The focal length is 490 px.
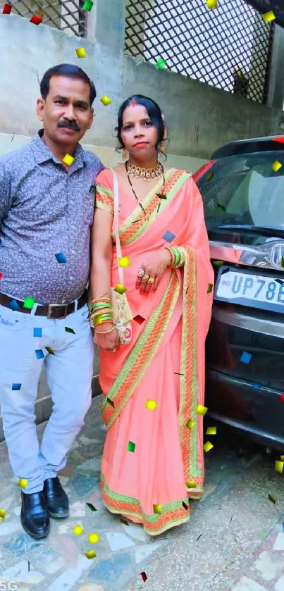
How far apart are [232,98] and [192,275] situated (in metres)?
4.46

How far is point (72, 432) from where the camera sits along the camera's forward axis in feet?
7.70

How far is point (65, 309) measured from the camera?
2.12 m

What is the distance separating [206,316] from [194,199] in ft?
1.77

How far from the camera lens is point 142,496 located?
2176 mm

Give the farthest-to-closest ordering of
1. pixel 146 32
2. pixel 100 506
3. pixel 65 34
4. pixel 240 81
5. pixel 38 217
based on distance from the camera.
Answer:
pixel 240 81 → pixel 146 32 → pixel 65 34 → pixel 100 506 → pixel 38 217

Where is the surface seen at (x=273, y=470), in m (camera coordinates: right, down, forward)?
(0.73, 0.97, 2.72)

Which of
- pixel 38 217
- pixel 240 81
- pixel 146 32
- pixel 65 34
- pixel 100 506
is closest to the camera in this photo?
pixel 38 217

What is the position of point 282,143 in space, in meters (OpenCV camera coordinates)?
(0.69, -0.75, 2.43)

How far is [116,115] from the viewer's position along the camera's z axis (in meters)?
4.19

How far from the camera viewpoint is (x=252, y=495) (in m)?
2.49

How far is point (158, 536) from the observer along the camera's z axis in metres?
2.20

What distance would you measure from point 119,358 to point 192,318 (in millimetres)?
383

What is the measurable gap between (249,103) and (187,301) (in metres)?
4.93

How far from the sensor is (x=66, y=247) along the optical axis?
2.02 m

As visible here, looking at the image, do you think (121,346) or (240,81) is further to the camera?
(240,81)

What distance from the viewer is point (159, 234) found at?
214 cm

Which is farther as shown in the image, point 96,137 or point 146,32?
point 146,32

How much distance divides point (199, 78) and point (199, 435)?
4.46 m

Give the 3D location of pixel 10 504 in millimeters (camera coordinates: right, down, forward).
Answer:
(-637, 1011, 2385)

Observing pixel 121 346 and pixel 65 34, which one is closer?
pixel 121 346

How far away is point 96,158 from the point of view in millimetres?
2275

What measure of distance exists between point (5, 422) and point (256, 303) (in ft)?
4.09
